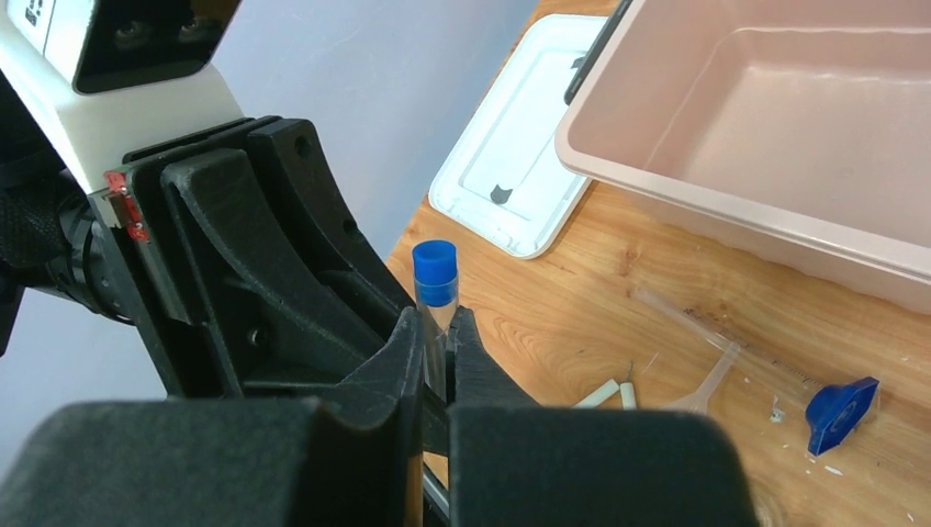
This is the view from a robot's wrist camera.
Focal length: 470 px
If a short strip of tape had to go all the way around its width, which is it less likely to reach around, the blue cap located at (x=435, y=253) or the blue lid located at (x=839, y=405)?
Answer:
the blue lid
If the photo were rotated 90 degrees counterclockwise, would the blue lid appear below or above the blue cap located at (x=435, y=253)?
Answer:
above
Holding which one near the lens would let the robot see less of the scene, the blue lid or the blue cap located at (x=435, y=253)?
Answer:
the blue lid
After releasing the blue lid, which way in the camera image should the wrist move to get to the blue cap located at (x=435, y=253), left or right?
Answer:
left
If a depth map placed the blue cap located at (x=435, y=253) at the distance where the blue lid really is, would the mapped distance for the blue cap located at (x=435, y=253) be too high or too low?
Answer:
too high
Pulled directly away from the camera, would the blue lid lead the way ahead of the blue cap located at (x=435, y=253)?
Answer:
yes
